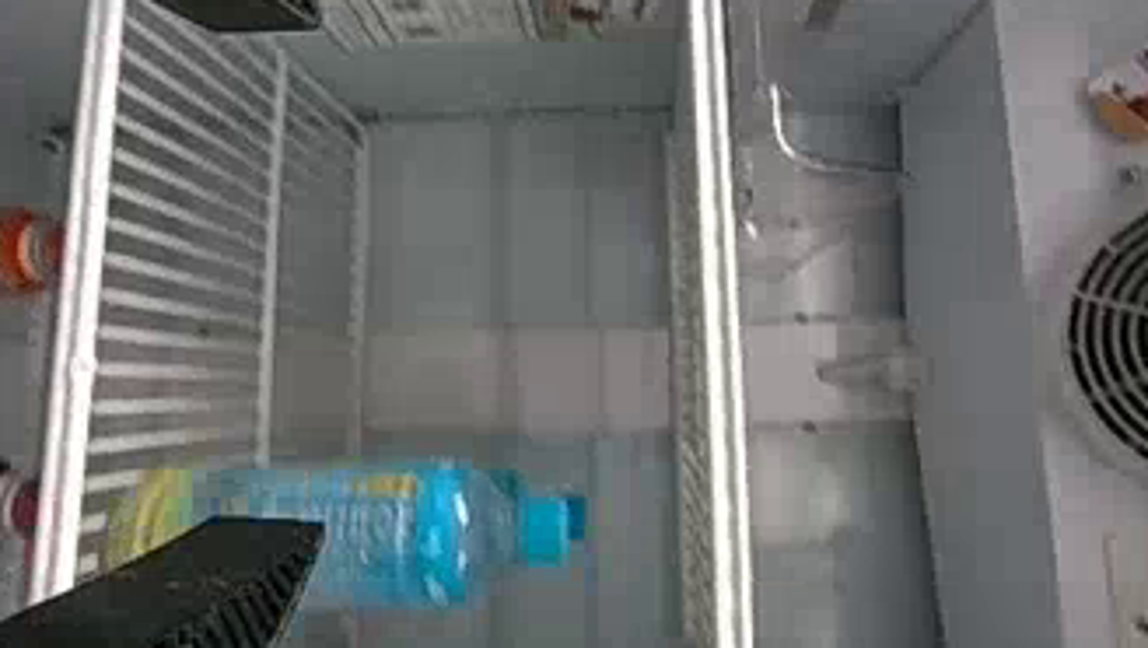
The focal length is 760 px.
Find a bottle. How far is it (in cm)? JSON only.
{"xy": [435, 523], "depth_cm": 33.5}
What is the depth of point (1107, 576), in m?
0.41
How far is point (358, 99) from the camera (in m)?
0.63
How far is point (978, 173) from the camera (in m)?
0.51
